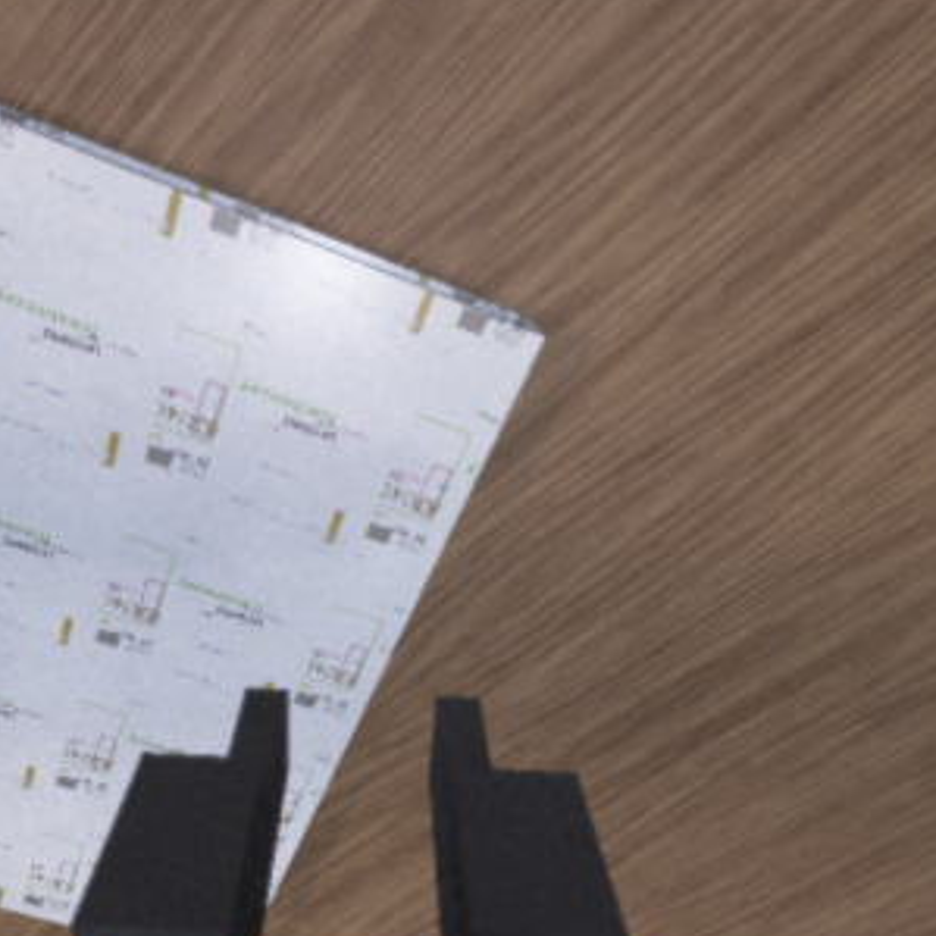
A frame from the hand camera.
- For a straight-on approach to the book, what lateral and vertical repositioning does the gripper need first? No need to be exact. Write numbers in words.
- left: seven centimetres, up: two centimetres
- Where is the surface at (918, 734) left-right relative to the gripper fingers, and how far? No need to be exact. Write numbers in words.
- right: eighteen centimetres
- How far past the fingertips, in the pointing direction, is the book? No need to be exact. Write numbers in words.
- six centimetres
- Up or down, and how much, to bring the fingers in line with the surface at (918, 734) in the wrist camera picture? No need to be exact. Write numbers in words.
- down: eight centimetres
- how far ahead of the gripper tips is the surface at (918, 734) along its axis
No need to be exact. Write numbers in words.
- nine centimetres
